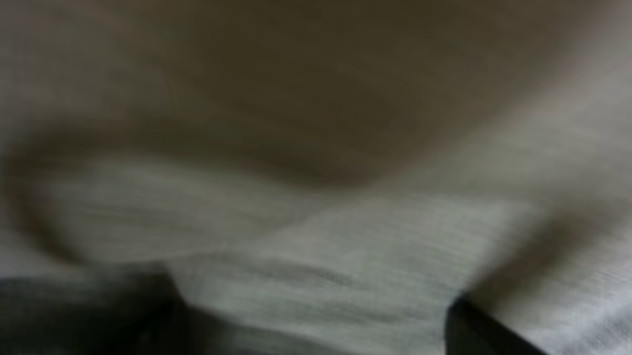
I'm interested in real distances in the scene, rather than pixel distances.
As the crow flies, the spot at column 358, row 178 to the spot at column 532, row 192 is 0.031 metres.
The distance between the lens and the spot at column 532, row 192 is 0.070 metres.
Looking through the camera, the spot at column 212, row 321 is about 0.098 metres away.
The scene depth at the spot at column 367, row 284 is 0.088 metres.
